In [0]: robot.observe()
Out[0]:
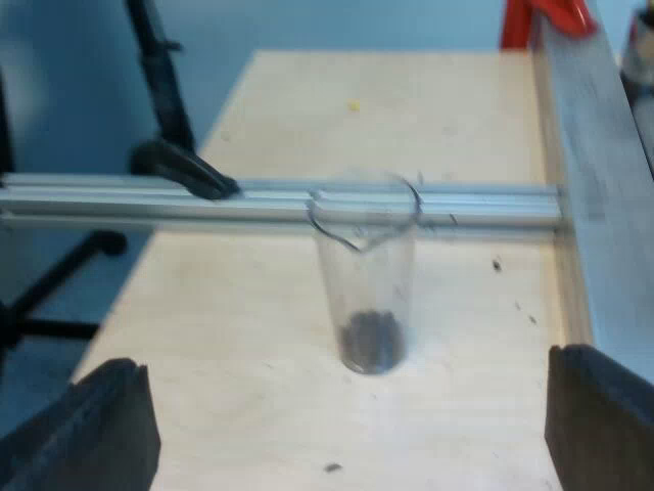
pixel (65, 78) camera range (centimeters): 133
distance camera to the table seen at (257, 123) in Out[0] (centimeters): 55
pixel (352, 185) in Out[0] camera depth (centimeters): 31
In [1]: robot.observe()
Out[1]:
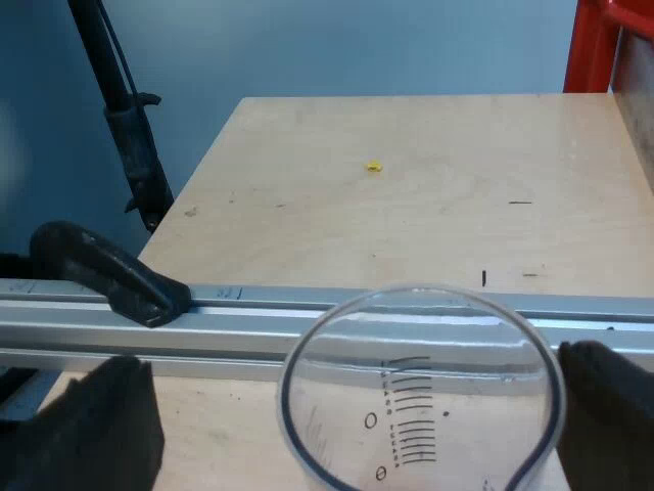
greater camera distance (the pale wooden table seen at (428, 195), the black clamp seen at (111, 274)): pale wooden table
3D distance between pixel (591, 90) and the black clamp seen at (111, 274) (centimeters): 36
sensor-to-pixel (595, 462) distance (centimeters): 10
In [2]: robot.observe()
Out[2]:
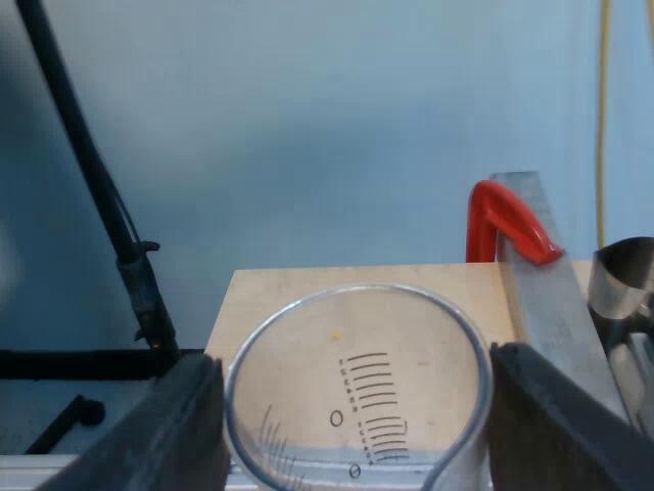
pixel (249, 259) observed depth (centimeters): 127
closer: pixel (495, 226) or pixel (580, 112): pixel (495, 226)
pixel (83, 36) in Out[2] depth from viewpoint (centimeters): 101
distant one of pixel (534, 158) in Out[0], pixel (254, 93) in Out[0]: pixel (254, 93) in Out[0]
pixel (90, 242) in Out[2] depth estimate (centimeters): 130
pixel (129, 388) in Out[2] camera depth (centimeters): 164
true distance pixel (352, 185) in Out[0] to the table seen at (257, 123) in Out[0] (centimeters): 27
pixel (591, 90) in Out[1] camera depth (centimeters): 45
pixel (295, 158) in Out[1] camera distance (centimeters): 41
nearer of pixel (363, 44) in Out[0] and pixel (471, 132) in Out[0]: pixel (471, 132) in Out[0]
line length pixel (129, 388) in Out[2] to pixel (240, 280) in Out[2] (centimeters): 113
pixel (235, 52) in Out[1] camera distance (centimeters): 98
